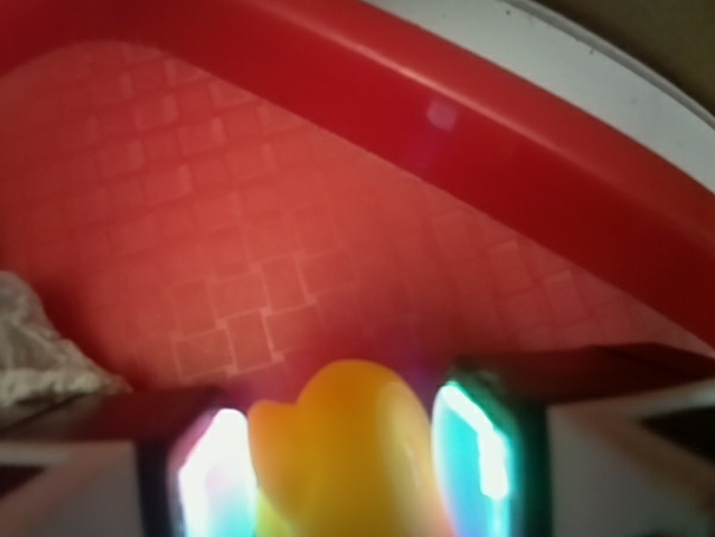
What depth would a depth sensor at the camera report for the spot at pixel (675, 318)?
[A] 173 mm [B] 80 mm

B

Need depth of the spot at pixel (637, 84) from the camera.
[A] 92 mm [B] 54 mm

A

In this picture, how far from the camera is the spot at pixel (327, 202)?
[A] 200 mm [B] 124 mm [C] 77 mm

C

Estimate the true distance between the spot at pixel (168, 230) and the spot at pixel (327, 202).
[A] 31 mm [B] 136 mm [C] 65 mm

A

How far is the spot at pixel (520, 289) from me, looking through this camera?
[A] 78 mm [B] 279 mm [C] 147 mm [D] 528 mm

A

